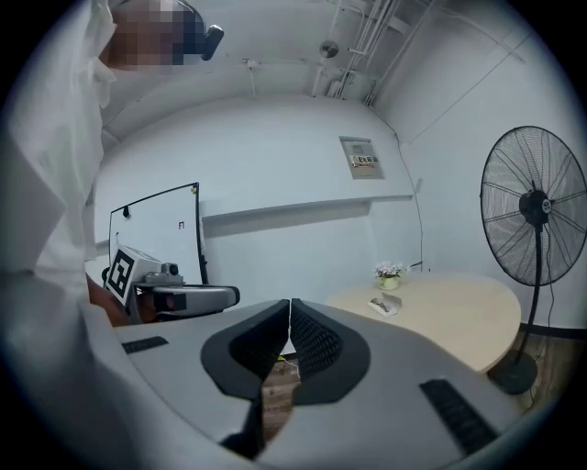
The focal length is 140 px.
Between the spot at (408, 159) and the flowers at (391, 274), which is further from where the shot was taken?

the spot at (408, 159)

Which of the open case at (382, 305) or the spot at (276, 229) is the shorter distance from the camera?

the open case at (382, 305)

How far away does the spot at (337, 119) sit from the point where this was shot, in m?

1.43 meters

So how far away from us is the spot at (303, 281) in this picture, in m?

1.25 meters

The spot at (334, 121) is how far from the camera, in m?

1.42 meters

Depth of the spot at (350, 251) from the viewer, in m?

1.35 meters

